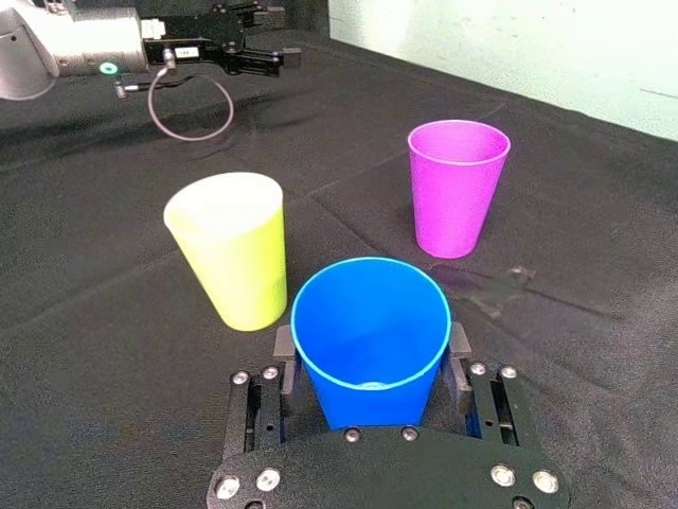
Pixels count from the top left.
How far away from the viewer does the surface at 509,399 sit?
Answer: 0.150 m
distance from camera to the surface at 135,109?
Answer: 0.566 m
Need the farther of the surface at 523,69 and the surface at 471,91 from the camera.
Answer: the surface at 523,69
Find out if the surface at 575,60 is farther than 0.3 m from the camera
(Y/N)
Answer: Y
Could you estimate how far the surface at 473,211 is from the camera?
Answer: 0.271 m
